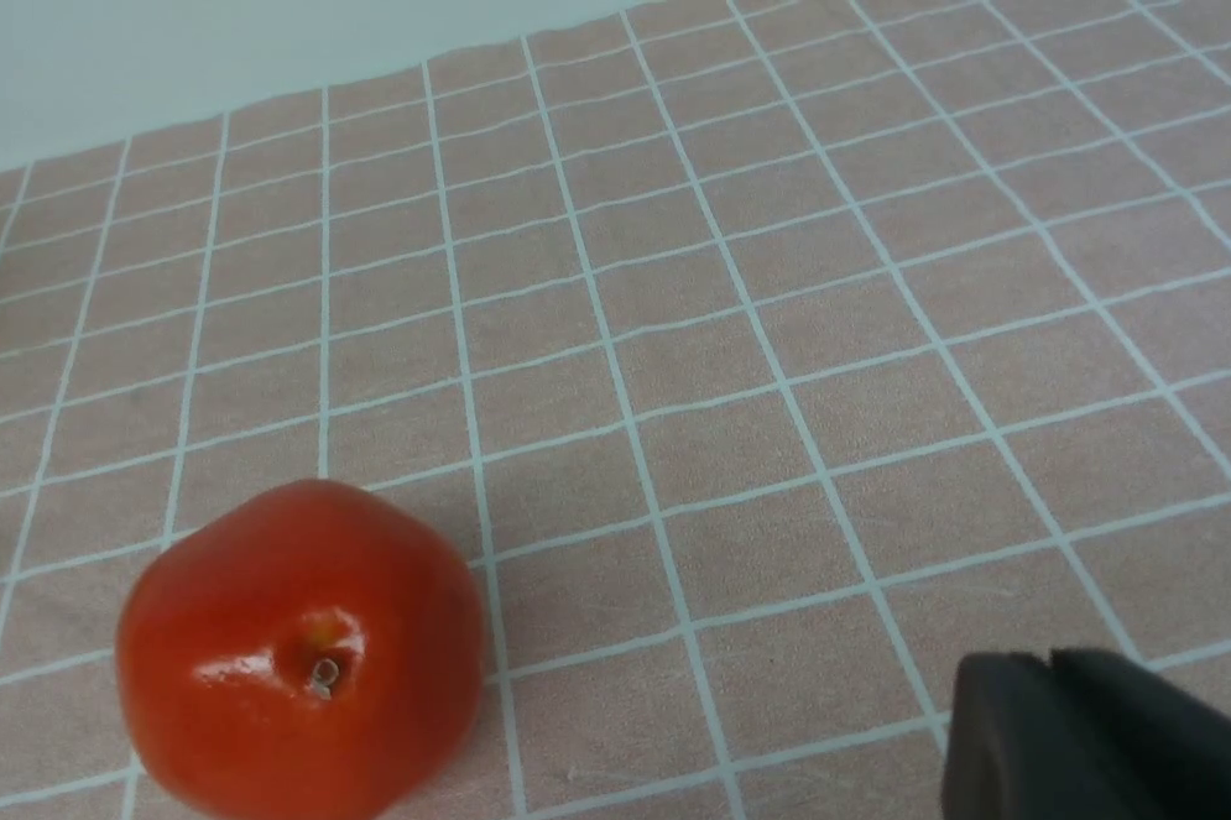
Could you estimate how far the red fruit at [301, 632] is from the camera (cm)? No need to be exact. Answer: Estimated at 22 cm.
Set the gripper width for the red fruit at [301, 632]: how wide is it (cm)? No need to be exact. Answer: Probably around 8 cm.
